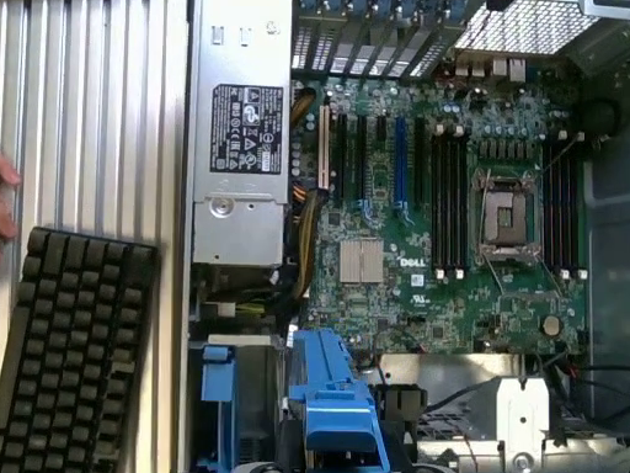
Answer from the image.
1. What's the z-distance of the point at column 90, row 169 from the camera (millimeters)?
496 millimeters
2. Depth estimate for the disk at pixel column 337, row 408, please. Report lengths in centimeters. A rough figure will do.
11 centimeters
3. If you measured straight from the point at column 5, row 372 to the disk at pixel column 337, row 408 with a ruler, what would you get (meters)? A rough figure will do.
0.45 meters
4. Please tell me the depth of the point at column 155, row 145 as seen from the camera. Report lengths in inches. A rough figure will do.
20 inches
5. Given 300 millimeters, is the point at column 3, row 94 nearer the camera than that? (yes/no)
no
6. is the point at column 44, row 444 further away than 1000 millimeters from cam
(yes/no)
no
